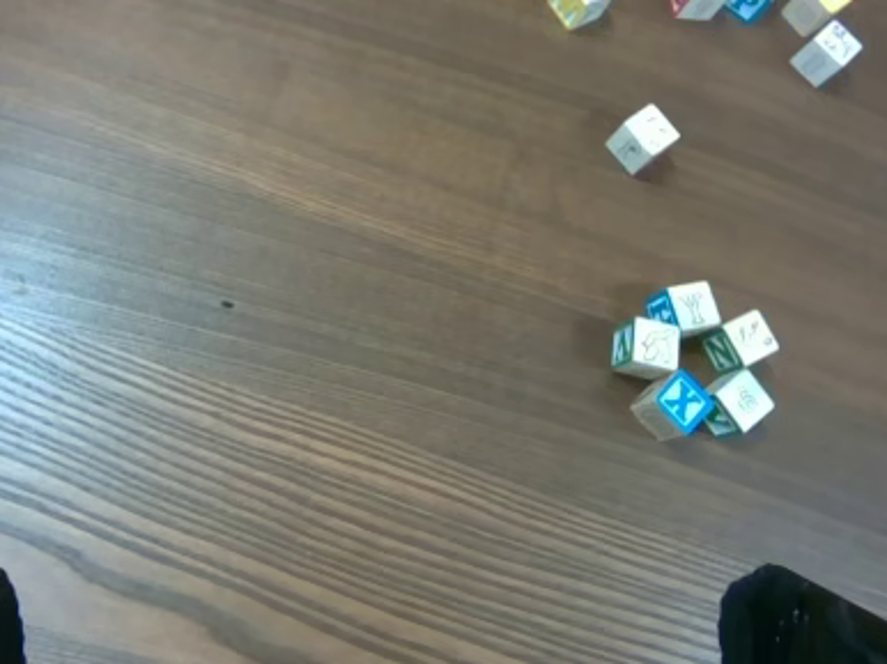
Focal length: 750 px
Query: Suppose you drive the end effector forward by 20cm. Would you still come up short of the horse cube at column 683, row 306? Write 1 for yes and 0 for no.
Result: 1
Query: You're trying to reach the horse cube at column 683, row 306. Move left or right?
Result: Right
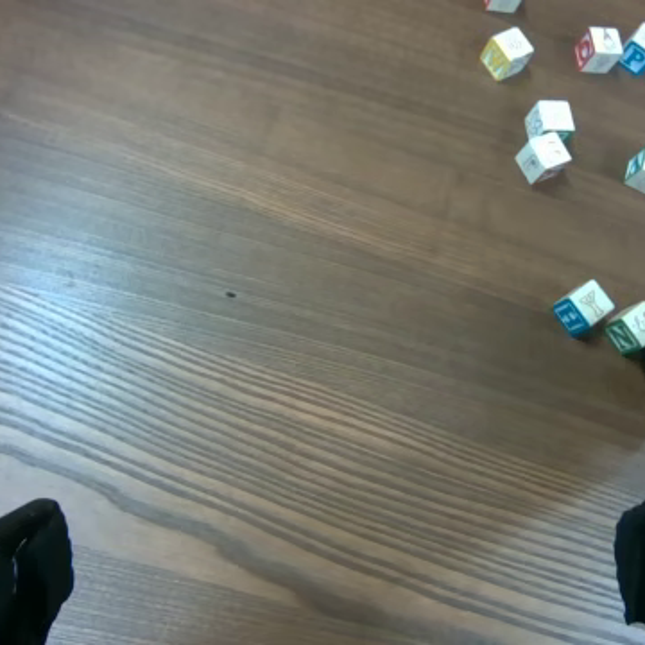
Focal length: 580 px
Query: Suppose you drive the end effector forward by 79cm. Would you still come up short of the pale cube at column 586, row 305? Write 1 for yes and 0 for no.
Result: 0
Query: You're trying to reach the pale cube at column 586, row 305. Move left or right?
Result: Right
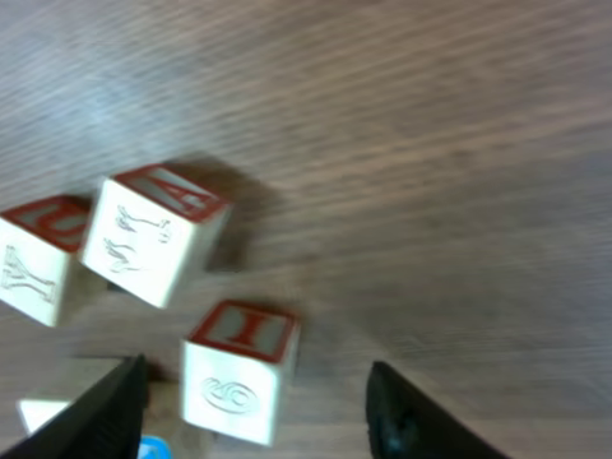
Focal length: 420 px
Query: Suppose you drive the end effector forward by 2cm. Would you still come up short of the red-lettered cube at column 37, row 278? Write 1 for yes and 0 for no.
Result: 1
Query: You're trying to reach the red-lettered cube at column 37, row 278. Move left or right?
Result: Left
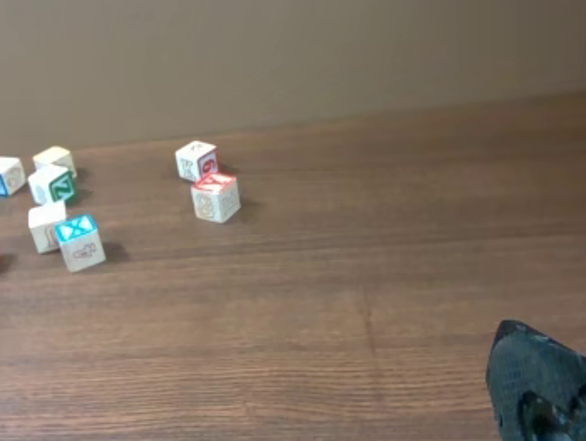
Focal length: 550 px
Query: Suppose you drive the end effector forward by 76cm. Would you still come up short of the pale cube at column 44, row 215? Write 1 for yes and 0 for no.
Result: 0
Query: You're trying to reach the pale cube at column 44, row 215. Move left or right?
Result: Left
